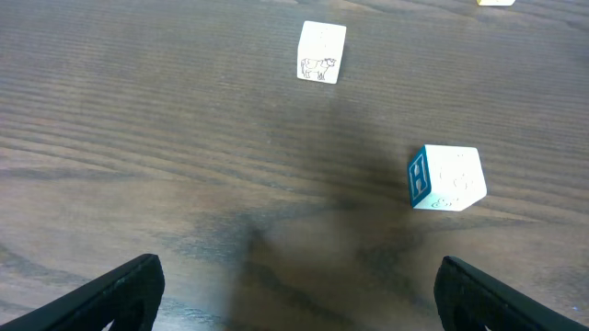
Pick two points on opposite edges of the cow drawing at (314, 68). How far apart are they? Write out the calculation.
True size ≈ 2.0 cm
Edge pixels: (301, 68), (328, 68)
Apparent size = 328 − 301 = 27 px
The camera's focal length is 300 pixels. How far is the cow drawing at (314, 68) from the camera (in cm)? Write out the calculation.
Distance from the camera = focal length × true size / apparent size = 300 × 2.0 / 27 = 22.2 cm
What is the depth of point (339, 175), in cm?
19.7
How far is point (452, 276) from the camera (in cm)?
8.5
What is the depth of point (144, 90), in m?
0.221
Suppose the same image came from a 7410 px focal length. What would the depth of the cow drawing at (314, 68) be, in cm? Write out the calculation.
Distance from the camera = focal length × true size / apparent size = 7410 × 2.0 / 27 = 548.9 cm
